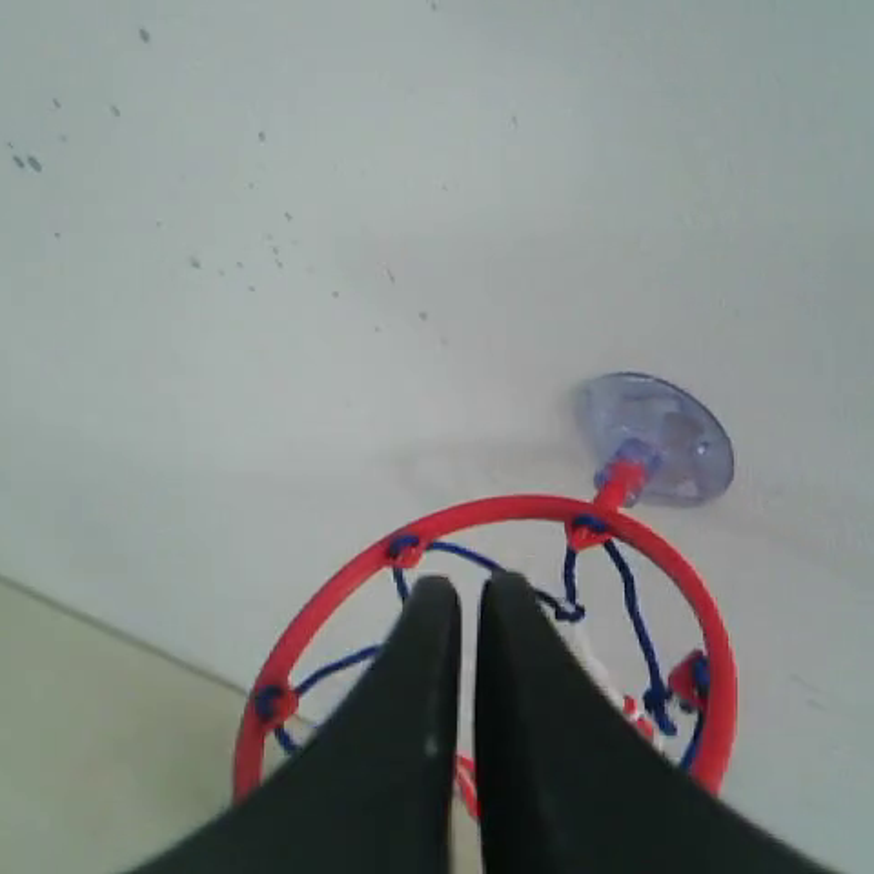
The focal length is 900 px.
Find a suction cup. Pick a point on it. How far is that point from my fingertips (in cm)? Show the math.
Where the fingertips would meet: pixel (470, 637), depth ≈ 12.0 cm
Suction cup: pixel (641, 419), depth ≈ 22.2 cm
Ahead = object depth − fingertip depth = 22.2 − 12.0 = 10.2 cm
Right of the fingertips ≈ 4.2 cm
Down from the fingertips ≈ -2.7 cm
Distance = √(ahead² + right² + down²) = √(10.2² + 4.2² + (-2.7)²) = 11.4 cm
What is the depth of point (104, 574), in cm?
54.6
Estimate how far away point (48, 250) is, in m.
0.34
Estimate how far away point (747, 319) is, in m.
0.19
